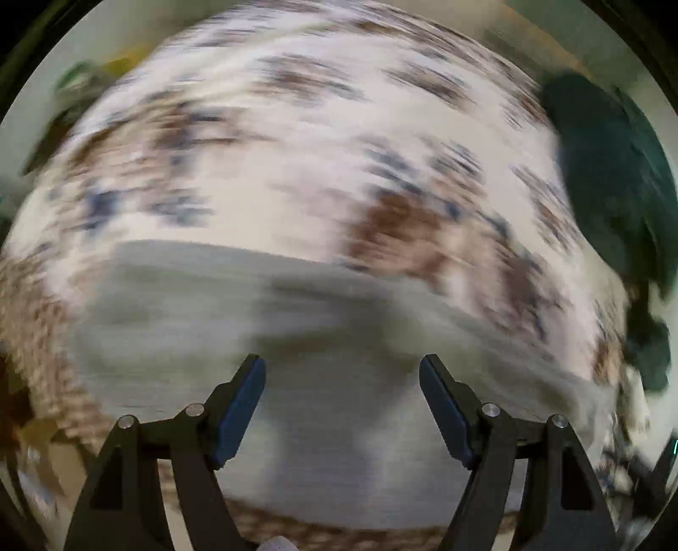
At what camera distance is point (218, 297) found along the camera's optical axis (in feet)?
0.79

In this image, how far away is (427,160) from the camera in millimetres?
369

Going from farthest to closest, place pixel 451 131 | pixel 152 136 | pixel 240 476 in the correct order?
1. pixel 451 131
2. pixel 152 136
3. pixel 240 476

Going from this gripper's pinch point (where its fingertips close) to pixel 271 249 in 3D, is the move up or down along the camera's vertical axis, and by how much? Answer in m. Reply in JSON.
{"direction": "up", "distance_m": 0.075}

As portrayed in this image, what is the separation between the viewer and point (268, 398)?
222mm

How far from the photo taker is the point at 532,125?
520 mm

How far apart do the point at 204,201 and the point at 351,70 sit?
0.42 meters

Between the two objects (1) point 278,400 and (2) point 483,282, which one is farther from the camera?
(2) point 483,282

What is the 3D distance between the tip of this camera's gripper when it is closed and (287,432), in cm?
14.2

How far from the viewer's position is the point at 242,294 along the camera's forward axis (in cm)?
24.7

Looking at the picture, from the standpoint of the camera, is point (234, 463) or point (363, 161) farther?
point (363, 161)

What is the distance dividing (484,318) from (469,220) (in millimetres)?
149

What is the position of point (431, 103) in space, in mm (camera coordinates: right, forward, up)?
(191, 429, 390)

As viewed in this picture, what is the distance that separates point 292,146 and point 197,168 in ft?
0.44

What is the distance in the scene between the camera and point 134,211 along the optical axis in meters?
0.25

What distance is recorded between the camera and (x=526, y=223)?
0.39 m

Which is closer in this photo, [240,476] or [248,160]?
[240,476]

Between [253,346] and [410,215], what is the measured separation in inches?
9.87

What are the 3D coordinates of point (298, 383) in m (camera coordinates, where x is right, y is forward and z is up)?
(-0.041, 0.233, -0.093)

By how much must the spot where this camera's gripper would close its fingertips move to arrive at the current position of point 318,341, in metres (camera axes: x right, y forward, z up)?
(-0.022, 0.121, -0.020)

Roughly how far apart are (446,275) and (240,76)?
0.51m

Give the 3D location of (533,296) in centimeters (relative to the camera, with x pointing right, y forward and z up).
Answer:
(31.5, 34.3, -1.8)

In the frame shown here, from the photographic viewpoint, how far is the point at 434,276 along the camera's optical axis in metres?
0.31

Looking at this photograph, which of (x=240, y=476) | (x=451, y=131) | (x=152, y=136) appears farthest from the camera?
(x=451, y=131)

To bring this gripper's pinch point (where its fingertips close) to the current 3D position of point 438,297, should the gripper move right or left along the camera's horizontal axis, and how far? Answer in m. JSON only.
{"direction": "right", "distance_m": 0.119}

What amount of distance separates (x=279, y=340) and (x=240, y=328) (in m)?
0.04

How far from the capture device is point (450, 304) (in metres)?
0.30
